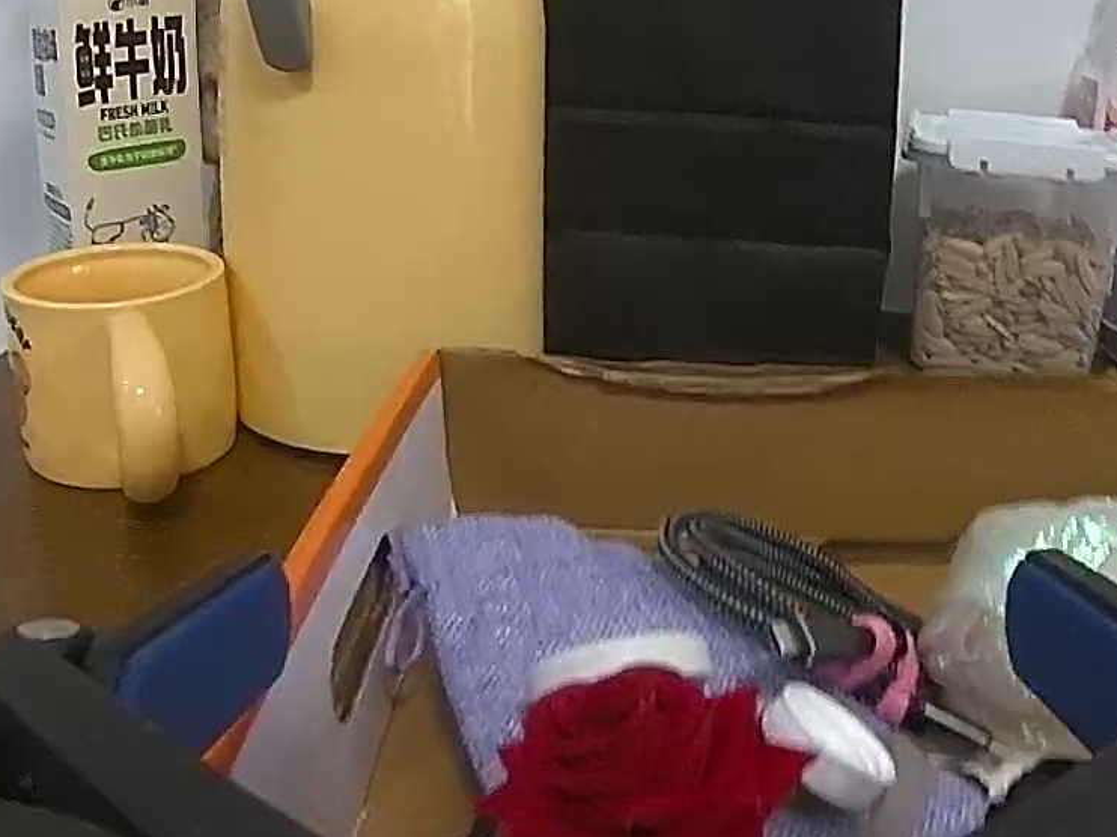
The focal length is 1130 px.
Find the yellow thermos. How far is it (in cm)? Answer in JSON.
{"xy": [387, 137], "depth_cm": 41.8}
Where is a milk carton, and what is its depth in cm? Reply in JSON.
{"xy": [116, 77], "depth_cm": 49.0}
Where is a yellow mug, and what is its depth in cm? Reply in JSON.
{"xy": [124, 363], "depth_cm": 36.1}
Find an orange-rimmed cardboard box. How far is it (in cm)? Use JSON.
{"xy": [417, 423], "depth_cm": 33.3}
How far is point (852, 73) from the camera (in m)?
0.542
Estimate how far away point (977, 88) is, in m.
0.657
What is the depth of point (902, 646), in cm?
26.1
